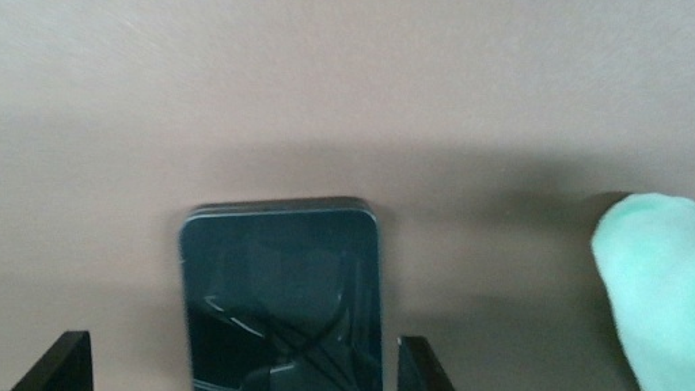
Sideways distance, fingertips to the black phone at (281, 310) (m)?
right: 0.010
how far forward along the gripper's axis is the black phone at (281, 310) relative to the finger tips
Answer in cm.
3.3
